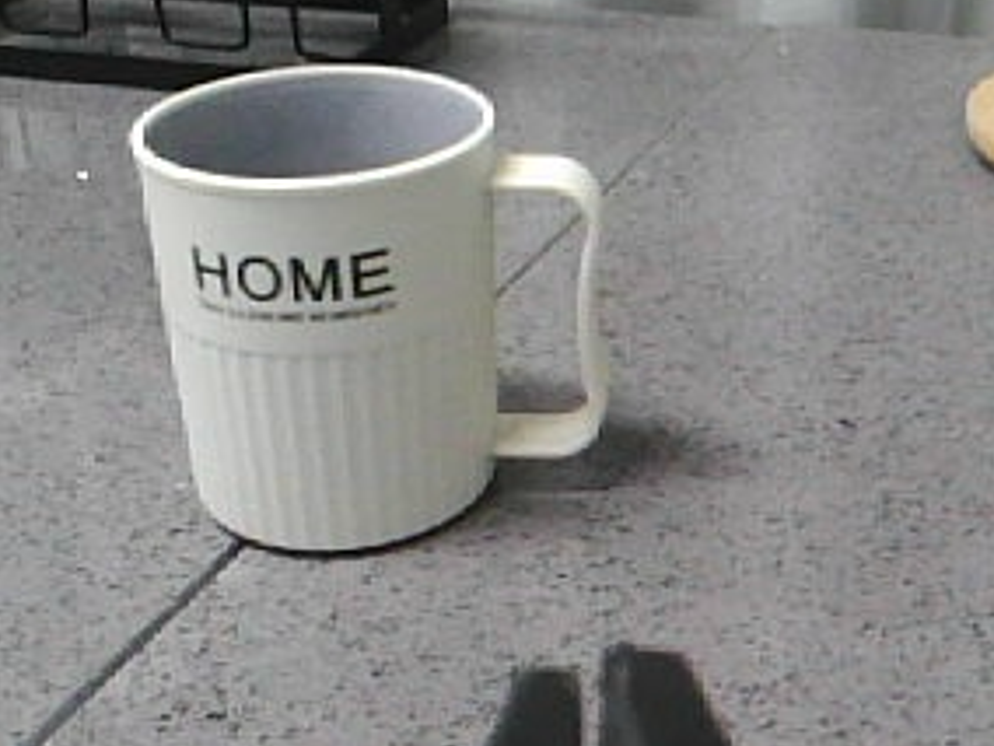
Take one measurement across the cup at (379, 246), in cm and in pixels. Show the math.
Physical size ≈ 11.6 cm
Edge pixels: (346, 67), (432, 528)
Apparent size = √((432 - 346)² + (528 - 67)²) = 469 px
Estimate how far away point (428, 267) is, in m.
0.382
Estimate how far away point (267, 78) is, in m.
0.424
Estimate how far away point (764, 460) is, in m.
0.442
